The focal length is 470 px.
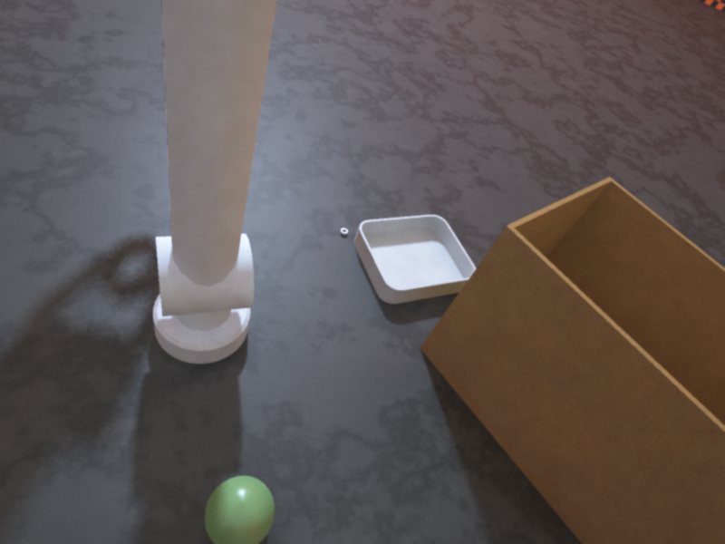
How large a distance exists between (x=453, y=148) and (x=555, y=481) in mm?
621

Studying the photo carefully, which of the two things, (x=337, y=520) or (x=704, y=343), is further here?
(x=704, y=343)

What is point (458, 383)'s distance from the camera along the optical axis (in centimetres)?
55.3

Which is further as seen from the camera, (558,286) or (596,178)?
(596,178)

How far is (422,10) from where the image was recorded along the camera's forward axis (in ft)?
4.358

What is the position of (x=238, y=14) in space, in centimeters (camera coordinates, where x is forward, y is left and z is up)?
(23.0, 6.1, 12.6)

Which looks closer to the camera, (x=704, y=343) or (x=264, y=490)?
(x=264, y=490)

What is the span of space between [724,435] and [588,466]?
0.133 metres

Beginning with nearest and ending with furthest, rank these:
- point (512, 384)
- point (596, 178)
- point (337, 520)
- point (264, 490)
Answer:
point (264, 490)
point (337, 520)
point (512, 384)
point (596, 178)

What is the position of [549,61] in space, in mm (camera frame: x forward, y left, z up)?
(1347, -536, 604)

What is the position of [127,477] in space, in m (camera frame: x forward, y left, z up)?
(0.414, 0.207, -0.181)

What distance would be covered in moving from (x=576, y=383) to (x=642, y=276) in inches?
7.81

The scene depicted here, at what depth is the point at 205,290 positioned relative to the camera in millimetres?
424

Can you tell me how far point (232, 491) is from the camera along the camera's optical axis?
0.380 meters

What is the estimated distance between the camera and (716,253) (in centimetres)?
92.6

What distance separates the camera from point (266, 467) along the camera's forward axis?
45.0cm

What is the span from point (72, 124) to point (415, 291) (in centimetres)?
53.9

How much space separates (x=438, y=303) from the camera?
643 mm

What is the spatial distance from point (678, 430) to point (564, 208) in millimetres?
230

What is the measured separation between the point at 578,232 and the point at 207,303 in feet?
1.456

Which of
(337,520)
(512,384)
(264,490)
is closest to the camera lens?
(264,490)

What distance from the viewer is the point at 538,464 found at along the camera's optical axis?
1.627 feet

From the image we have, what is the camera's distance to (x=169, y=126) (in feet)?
0.968
